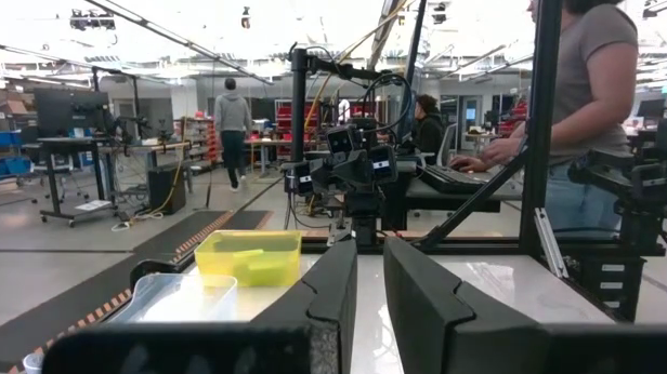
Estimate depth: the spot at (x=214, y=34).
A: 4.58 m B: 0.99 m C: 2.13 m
A: 4.58 m
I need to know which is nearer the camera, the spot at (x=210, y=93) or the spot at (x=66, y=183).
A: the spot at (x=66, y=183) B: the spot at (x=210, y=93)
A: the spot at (x=66, y=183)
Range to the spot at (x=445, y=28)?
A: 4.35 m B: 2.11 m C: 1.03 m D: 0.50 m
A: 4.35 m
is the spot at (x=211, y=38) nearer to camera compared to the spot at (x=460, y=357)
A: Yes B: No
B: No
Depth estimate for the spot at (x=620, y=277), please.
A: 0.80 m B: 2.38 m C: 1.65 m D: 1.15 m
A: 0.80 m
